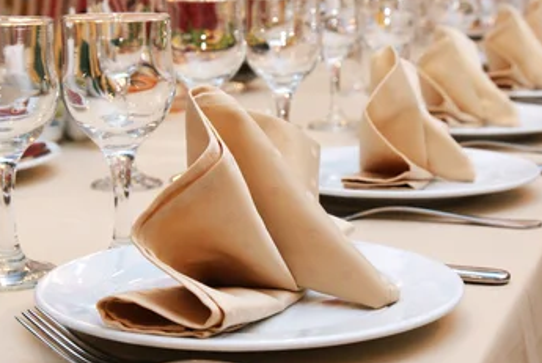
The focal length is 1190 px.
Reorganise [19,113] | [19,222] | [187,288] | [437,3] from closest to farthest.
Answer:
[187,288]
[19,113]
[19,222]
[437,3]

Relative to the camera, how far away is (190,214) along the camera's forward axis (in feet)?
2.34

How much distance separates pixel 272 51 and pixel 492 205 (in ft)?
0.92

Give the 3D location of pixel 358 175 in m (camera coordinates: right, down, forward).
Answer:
(0.08, -0.01, 1.12)

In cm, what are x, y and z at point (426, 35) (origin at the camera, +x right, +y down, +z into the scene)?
(29, -28, 223)

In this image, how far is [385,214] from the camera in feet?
3.45

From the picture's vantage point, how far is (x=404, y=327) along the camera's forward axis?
66cm

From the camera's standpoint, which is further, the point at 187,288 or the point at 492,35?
the point at 492,35

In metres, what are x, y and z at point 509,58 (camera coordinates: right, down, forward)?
(0.38, -0.19, 1.86)

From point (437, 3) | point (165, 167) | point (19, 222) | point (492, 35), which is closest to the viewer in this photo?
point (19, 222)

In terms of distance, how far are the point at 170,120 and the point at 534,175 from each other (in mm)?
661

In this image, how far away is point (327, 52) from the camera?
1.51 meters

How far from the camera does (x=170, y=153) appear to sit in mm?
1398

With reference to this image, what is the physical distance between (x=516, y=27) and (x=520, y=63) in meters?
0.06

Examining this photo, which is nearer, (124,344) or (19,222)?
(124,344)

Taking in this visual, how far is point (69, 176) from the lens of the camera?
1244 millimetres

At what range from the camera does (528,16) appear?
2.26 m

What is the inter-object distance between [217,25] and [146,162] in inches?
9.2

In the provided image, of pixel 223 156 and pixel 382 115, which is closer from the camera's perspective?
pixel 223 156

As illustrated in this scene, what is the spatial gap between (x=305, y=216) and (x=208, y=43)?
1.44 feet

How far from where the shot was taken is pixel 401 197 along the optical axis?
1050mm

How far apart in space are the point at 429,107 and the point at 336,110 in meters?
0.19

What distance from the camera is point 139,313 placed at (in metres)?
0.68
